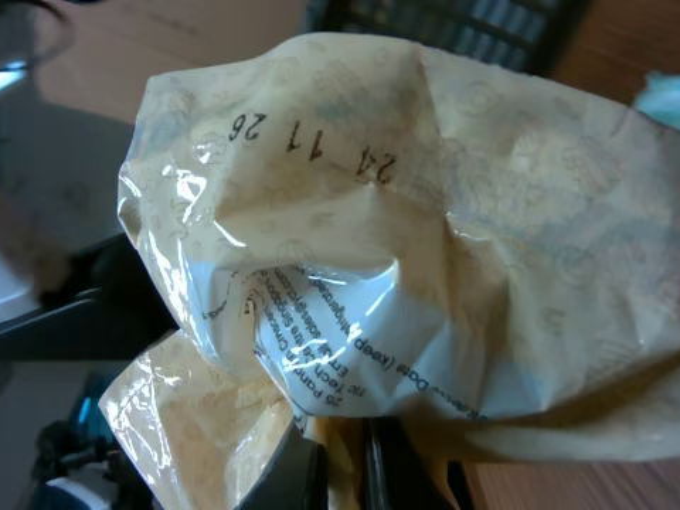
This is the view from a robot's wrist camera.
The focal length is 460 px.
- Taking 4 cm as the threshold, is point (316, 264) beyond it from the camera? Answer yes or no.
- Yes.
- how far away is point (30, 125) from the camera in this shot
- 266.5 cm.
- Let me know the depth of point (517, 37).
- 48.7 cm.
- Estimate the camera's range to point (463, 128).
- 9.8 cm.
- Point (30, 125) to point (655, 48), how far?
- 312.9 cm.
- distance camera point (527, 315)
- 8.1 cm.
